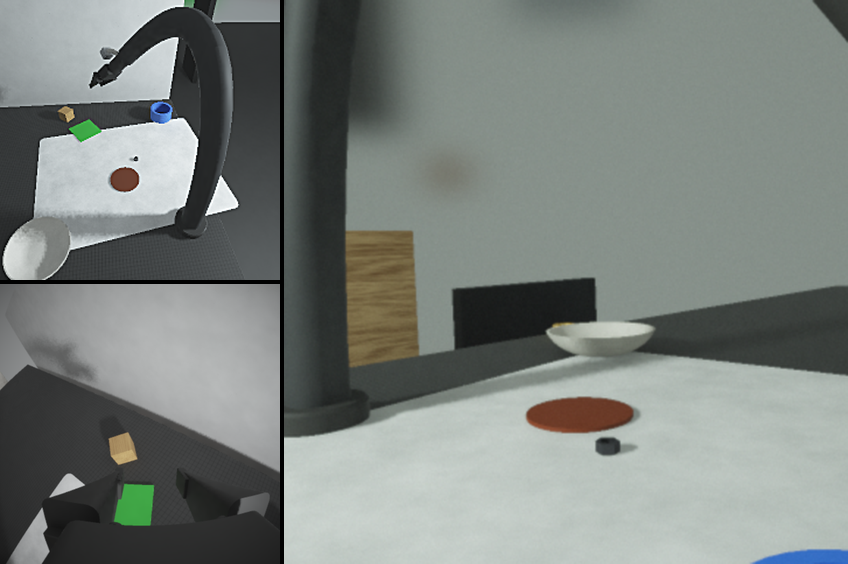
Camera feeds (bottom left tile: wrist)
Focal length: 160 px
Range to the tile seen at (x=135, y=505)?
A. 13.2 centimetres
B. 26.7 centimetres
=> B. 26.7 centimetres
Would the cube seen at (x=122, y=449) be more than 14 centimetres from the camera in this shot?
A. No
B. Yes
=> B. Yes
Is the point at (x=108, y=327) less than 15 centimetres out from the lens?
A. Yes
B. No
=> B. No
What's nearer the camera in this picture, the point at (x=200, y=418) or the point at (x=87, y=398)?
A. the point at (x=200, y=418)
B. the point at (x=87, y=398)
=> A. the point at (x=200, y=418)
